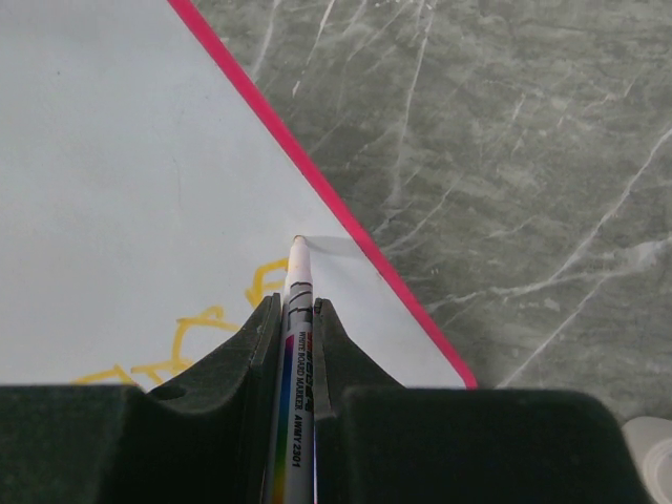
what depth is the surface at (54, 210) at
6.5 in

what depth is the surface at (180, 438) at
1.4 in

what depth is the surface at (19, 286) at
6.9 in

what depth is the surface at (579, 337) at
10.2 in

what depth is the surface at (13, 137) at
6.0 in

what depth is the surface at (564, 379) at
10.2 in

